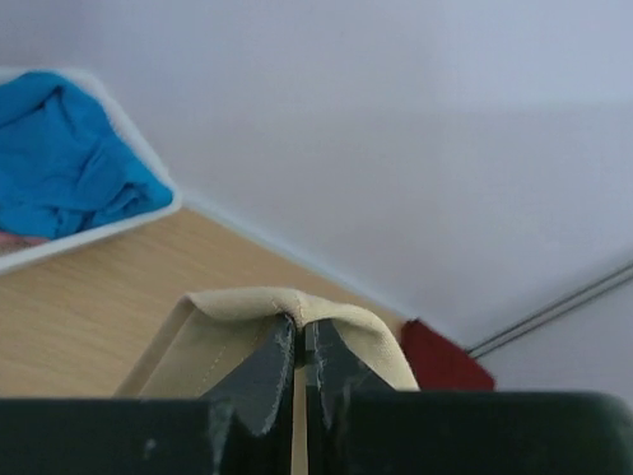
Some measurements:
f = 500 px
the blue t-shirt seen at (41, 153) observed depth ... 0.619 m
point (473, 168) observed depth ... 0.846 m
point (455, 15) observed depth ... 0.674 m
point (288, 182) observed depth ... 0.868 m
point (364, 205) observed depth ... 0.903 m
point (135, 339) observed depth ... 0.656 m
